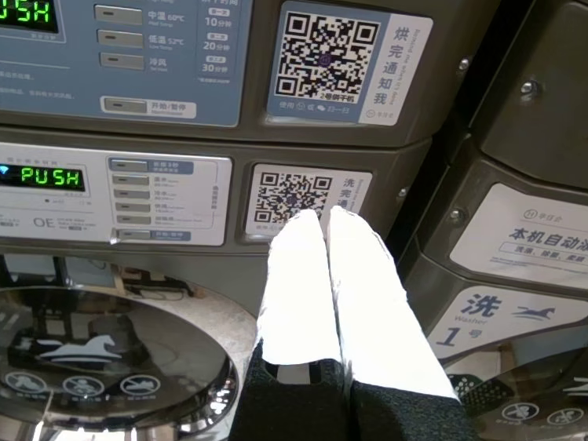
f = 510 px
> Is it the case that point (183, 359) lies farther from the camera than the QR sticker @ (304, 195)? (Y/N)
Y.
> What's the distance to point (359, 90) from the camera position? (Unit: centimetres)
I'd say 37.2 cm.
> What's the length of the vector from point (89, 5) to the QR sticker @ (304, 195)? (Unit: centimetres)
Best guess: 22.0 cm.
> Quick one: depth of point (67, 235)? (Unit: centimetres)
Looks like 44.3 cm.
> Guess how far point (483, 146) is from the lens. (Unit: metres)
It's 0.432 m away.
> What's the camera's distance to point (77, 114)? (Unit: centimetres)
Looks like 35.4 cm.
